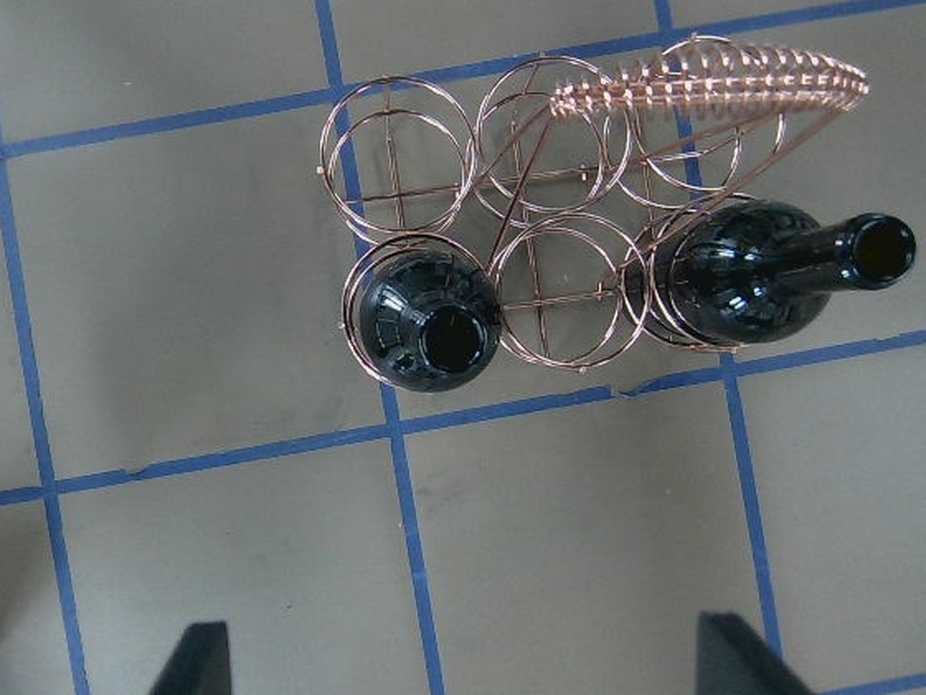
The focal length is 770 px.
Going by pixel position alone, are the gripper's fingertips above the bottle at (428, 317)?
no

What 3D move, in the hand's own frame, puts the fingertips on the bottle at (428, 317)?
left: 0.002 m, up: 0.056 m and forward: 0.128 m

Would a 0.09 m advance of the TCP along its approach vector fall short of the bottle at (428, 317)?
yes

